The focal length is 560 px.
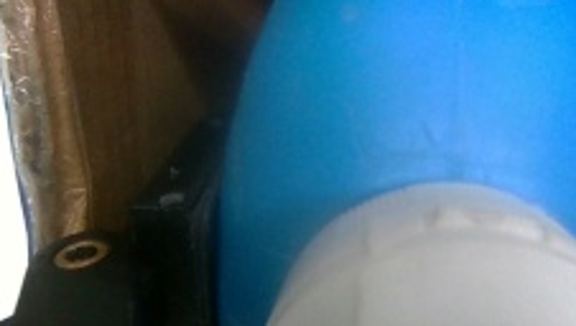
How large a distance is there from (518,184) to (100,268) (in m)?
0.051

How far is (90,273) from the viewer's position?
0.223ft

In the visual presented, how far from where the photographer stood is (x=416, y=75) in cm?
6.6

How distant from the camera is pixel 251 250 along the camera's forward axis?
0.250 ft

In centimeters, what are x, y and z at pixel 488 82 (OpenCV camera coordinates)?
(2.5, -1.0, 6.6)

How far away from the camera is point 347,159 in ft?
0.224

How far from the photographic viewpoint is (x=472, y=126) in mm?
66

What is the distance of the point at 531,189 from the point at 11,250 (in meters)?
0.274

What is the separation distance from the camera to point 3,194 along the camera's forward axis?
0.278 meters

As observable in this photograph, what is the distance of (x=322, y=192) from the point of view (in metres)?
0.070

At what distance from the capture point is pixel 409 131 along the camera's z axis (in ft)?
0.217

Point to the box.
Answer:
(105, 34)

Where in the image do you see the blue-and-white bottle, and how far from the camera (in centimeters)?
[437, 136], 6.6 centimeters

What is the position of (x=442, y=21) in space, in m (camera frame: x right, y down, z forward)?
(0.019, -0.018, 0.066)
